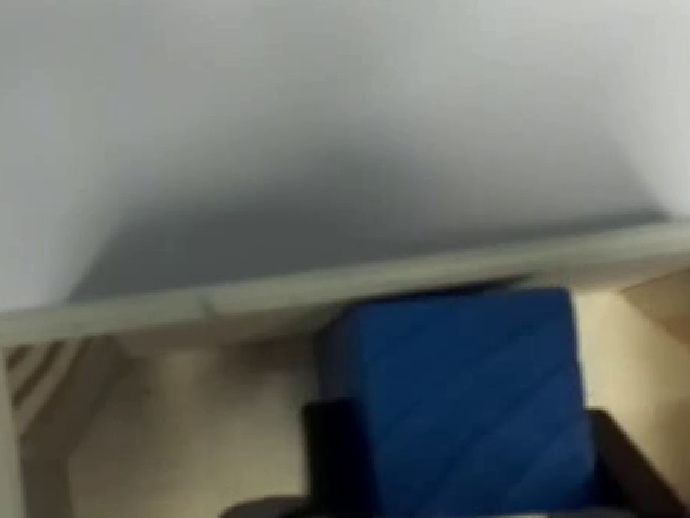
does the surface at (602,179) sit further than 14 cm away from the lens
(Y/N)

Y.

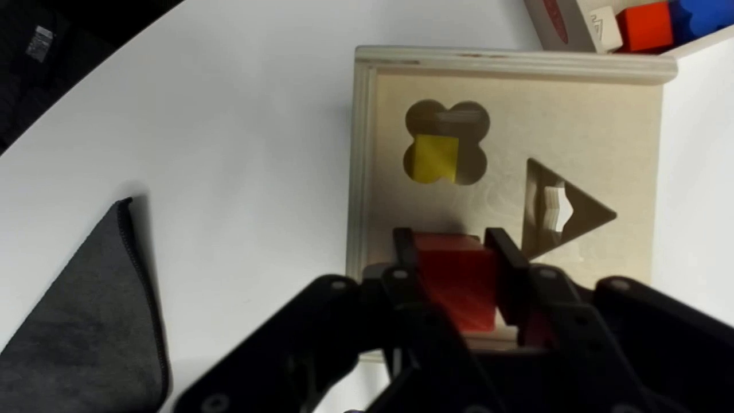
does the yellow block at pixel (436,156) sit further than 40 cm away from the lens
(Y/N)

N.

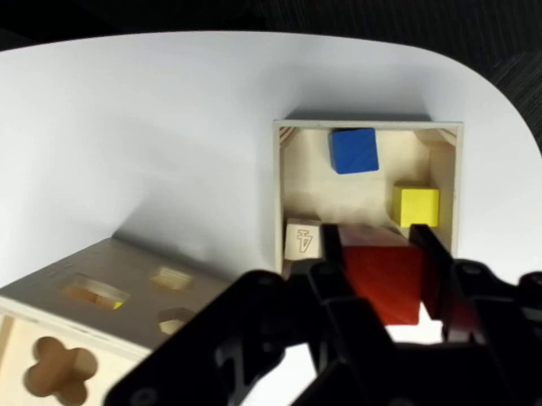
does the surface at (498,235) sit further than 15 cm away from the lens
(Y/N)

Y.

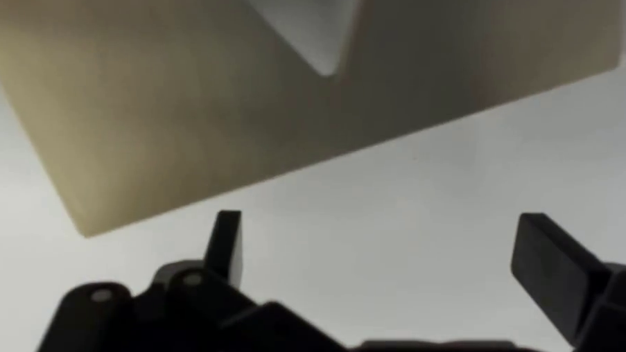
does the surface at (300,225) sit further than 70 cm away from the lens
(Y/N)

N.

